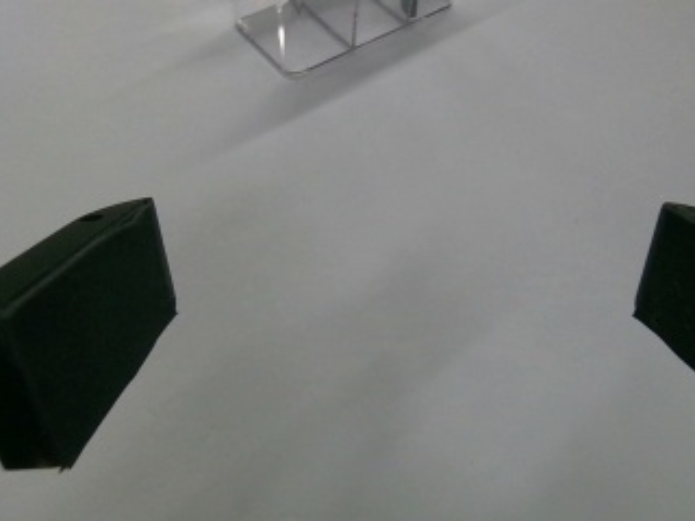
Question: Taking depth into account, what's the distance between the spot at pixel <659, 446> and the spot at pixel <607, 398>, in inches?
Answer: 0.9 inches

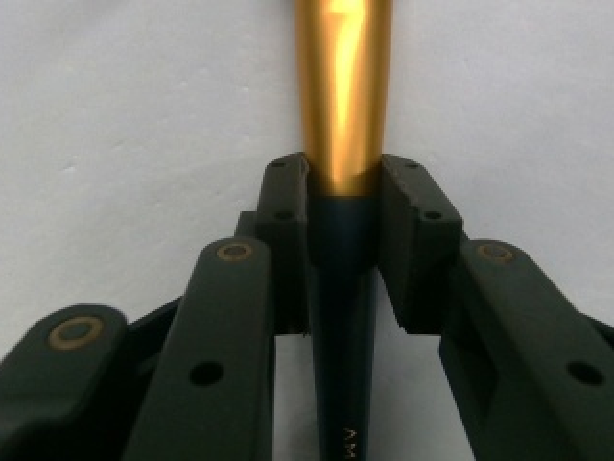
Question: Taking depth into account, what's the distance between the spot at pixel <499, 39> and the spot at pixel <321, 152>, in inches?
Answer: 2.2 inches

